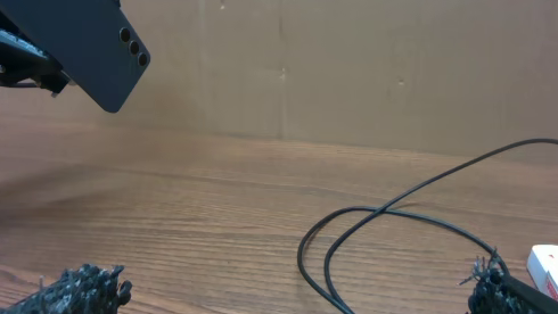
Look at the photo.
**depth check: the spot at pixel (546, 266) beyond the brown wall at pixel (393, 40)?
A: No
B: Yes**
A

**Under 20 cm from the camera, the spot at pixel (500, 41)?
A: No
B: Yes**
A

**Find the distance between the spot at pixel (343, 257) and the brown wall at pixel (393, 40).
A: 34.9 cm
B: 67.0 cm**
A

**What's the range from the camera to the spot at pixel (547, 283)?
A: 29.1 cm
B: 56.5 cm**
A

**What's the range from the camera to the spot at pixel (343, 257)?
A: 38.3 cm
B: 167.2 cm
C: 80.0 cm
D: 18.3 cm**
A

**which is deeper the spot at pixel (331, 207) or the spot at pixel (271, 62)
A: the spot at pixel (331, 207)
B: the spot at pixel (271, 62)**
B

